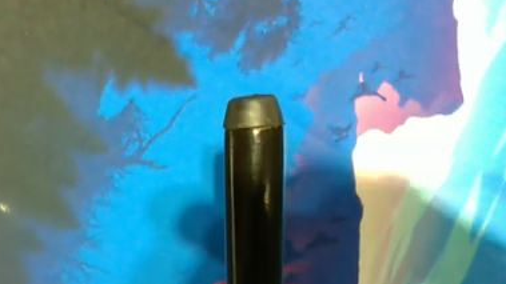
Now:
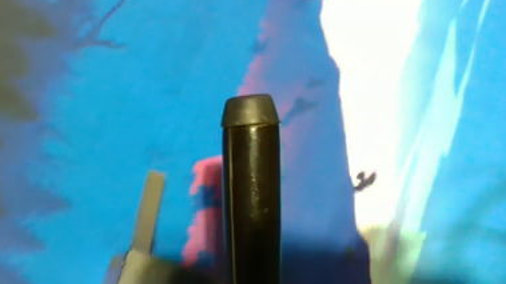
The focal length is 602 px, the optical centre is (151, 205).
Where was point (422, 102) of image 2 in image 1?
[438, 246]
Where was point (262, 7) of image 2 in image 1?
[299, 142]
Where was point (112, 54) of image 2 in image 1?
[153, 174]
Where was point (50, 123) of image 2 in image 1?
[88, 233]
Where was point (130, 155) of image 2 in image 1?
[157, 269]
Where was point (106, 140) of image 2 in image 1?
[136, 254]
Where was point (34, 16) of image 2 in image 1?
[86, 134]
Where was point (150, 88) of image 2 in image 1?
[183, 209]
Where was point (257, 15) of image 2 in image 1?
[292, 149]
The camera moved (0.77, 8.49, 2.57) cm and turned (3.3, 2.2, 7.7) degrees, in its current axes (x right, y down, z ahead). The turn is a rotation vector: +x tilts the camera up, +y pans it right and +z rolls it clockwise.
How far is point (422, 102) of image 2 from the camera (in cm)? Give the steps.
In image 1: (438, 246)
Lens distortion: small
Without the rotation = (438, 246) rotated by (-3.3, -2.2, -7.7) degrees = (416, 243)
Shift in y = 243 - 102 = 141 px
Pixels from centre = 243 - 205 = 38 px
Depth = (focal length * move down - pixels from centre * move ahead) / shift = (602 * 8.49 - 38 * 2.57) / 141 = (5110.98 - 97.66) / 141 = 5013.32 / 141 = 35.6 cm
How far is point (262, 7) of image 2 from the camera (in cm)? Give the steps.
In image 1: (299, 142)
Lens distortion: small
Without the rotation = (299, 142) rotated by (-3.3, -2.2, -7.7) degrees = (267, 160)
Shift in y = 160 - 7 = 153 px
Pixels from centre = 160 - 205 = -45 px
Depth = (focal length * move down - pixels from centre * move ahead) / shift = (602 * 8.49 - (-45) * 2.57) / 153 = (5110.98 - (-115.65)) / 153 = 5226.63 / 153 = 34.2 cm
